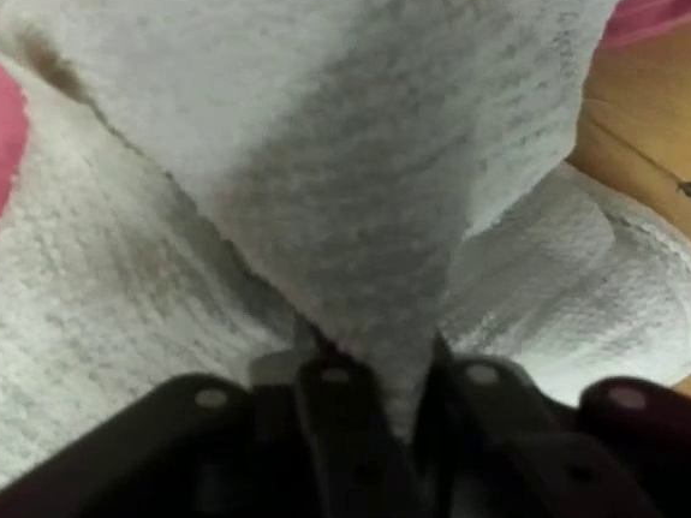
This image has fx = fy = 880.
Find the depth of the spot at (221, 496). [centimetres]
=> roughly 12.0 centimeters
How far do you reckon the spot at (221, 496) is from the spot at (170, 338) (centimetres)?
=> roughly 3.4 centimeters
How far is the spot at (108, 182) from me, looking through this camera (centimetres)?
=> roughly 14.7 centimeters
